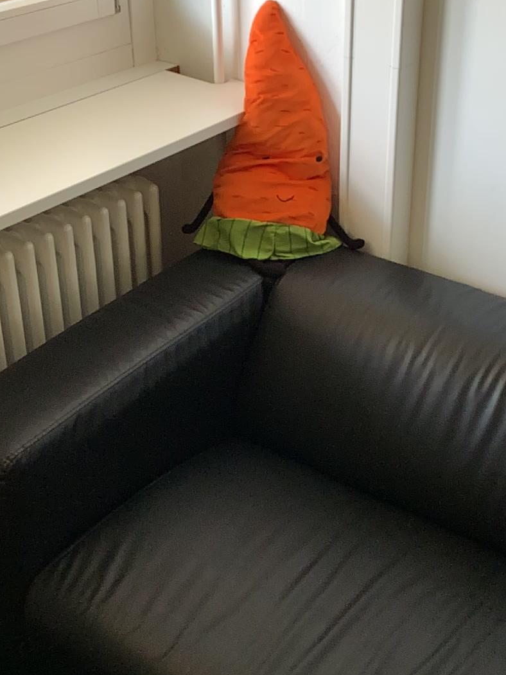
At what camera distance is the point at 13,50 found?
1.95 m

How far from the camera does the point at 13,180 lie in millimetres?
1689

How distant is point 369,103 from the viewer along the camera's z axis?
6.17 ft

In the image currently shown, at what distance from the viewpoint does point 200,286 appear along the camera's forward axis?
2.03m

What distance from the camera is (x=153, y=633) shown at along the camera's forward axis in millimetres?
1530

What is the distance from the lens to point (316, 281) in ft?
6.26

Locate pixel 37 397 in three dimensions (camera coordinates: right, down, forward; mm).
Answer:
(-383, 104, 1846)

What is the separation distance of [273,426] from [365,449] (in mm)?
199

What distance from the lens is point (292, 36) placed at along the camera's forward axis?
198 centimetres

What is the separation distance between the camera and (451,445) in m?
1.72

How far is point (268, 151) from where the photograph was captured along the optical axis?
1.98 m

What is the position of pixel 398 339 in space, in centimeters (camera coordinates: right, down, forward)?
(25, 0, 178)

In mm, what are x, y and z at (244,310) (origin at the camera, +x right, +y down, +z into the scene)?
(-16, -52, 1935)
